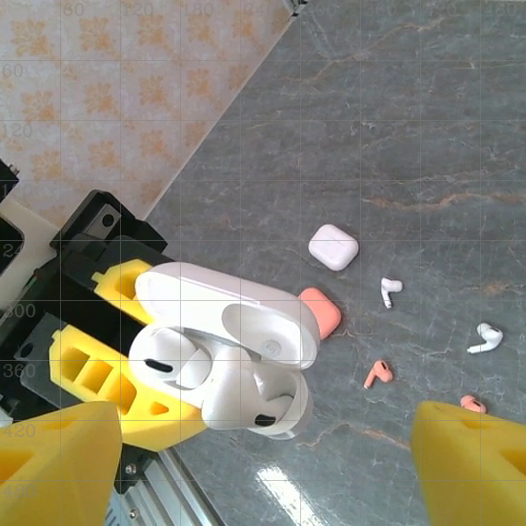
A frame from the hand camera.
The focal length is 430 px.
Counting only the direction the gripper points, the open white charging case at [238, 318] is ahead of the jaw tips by forty millimetres.
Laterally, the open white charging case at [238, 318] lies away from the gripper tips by eight millimetres left.
